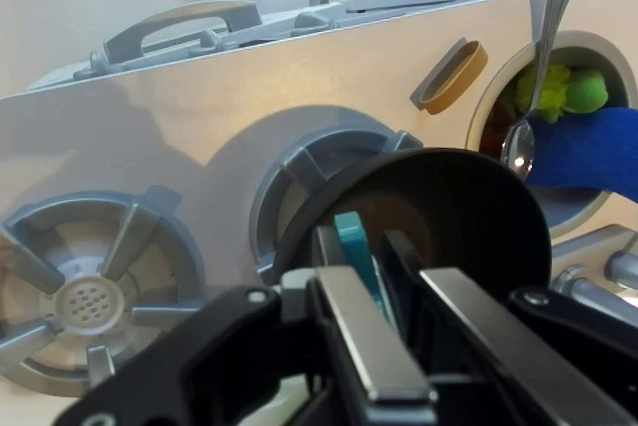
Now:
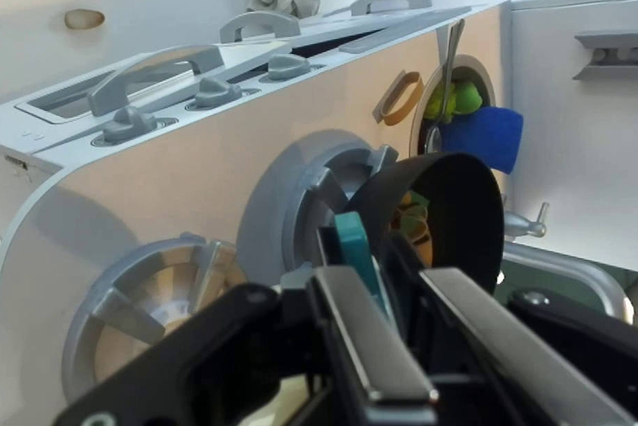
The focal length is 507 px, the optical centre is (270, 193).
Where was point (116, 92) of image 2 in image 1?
[129, 41]
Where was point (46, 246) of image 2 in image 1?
out of view
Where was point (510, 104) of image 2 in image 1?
out of view
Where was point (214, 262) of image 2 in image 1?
[129, 224]
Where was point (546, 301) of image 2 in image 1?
on the gripper
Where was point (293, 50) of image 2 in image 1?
[345, 12]
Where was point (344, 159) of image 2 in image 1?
[343, 141]
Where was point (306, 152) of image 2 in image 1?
[294, 125]
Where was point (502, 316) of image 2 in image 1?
on the gripper
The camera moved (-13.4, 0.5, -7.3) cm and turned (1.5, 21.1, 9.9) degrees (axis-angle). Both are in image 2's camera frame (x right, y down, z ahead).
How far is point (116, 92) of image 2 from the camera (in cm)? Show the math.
In image 1: (129, 41)
Lens distortion: small
With the camera's turn undone = (129, 41) rotated by (-1.5, -21.1, -9.9) degrees = (-135, 75)
Disparity in x = -135 - 116 = -251 px
Pixels from centre = -135 - 270 = -405 px
Depth = (focal length * move right - pixels from centre * move ahead) / disparity = (507 * (-13.4) - (-405) * (-7.3)) / (-251) = (-6793.8 - 2956.5) / (-251) = -9750.3 / (-251) = 38.8 cm
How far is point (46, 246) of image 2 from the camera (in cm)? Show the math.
In image 1: out of view, so can't triangulate
Estimated depth: about 26.2 cm
